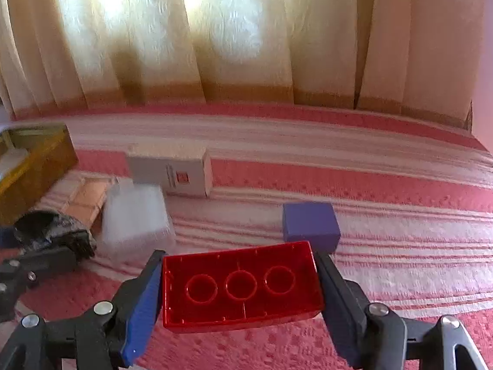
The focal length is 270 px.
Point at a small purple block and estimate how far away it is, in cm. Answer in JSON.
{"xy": [306, 221], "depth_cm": 18.8}
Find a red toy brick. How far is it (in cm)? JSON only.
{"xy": [234, 289], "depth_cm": 10.0}
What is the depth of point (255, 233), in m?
0.207
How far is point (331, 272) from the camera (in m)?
0.095
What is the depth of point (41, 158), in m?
0.244
